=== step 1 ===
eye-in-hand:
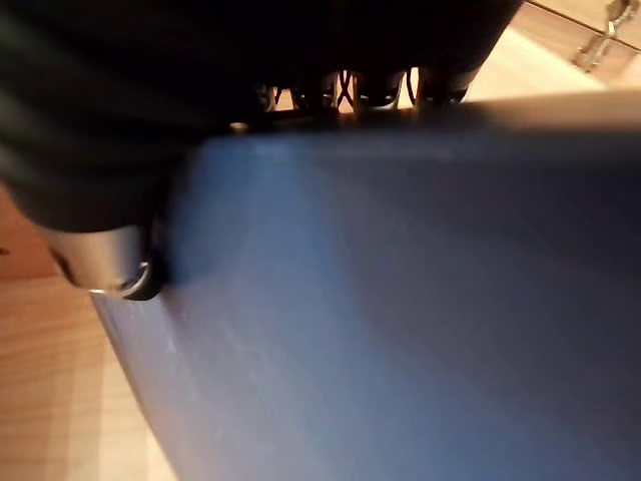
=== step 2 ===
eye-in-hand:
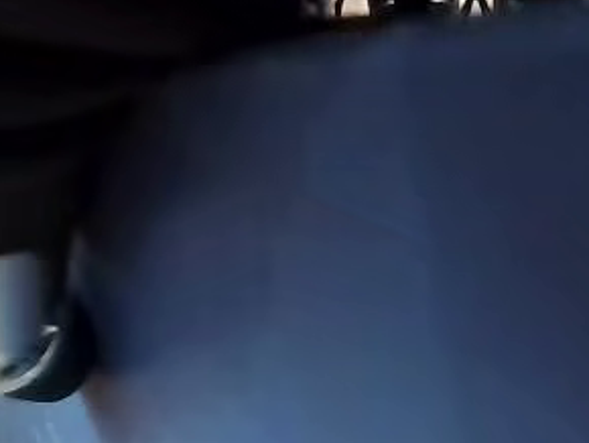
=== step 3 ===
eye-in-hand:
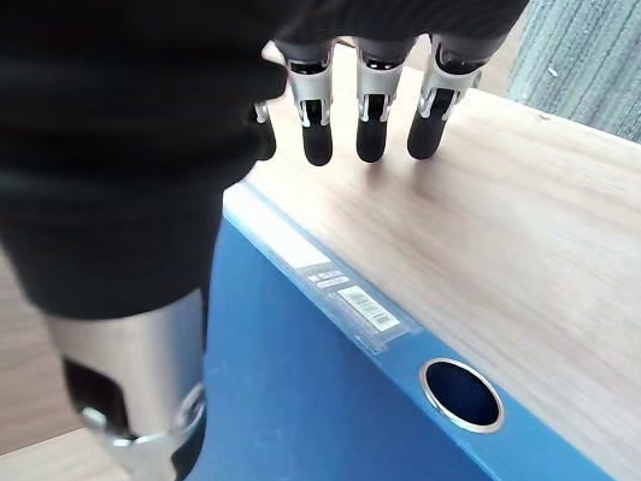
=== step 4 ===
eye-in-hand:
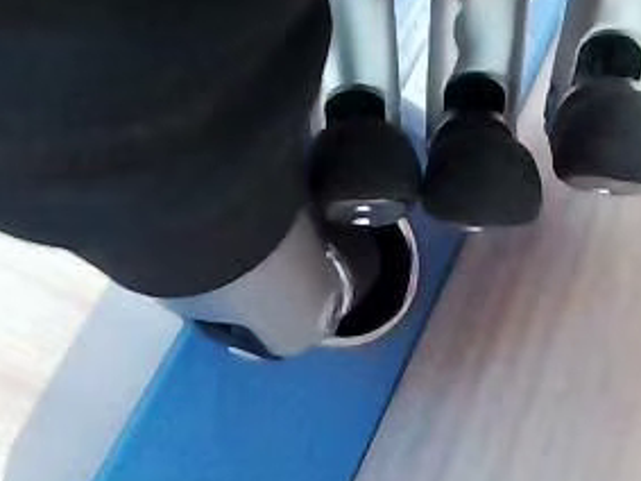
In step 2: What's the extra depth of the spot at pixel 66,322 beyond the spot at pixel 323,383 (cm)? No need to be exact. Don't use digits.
Three centimetres.
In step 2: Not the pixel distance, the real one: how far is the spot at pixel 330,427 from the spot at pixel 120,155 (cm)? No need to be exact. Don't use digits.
Four centimetres.
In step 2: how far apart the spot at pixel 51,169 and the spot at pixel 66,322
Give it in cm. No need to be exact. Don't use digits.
Three centimetres.
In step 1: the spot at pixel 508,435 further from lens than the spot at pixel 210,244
No.
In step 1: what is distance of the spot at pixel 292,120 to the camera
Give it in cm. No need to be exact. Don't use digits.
Six centimetres.
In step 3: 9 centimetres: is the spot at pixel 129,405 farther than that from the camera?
No.
